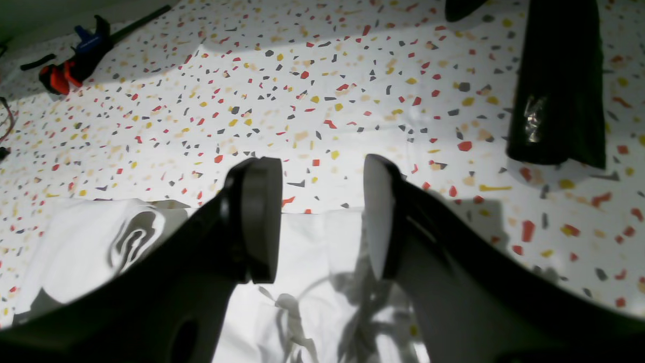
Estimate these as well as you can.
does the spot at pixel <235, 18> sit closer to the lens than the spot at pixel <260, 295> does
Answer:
No
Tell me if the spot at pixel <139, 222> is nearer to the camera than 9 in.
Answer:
No
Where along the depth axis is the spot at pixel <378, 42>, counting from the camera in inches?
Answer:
16.4 in
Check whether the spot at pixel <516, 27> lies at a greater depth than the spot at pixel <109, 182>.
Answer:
No
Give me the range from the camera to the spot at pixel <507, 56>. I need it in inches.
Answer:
14.0 in
